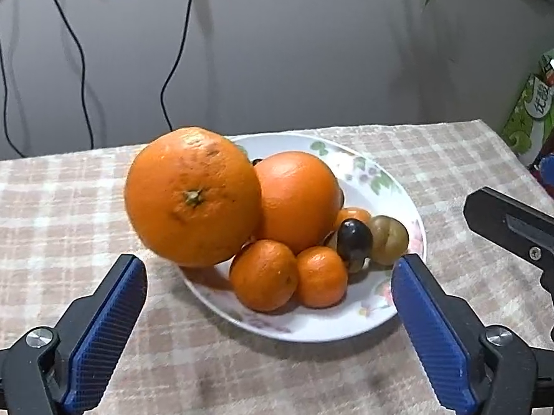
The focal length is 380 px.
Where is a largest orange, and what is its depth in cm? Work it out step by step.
Position in the image: (191, 188)
Edges: (167, 134), (219, 262)
Size in the image = sqrt((219 - 167)^2 + (262 - 134)^2) = 138 px
Actual size ≈ 7.1 cm
Depth = focal length * actual size / size in the image = 380 * 7.1 / 138 = 19.6 cm
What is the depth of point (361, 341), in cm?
21.7
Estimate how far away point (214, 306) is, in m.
0.19
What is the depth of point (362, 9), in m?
0.51
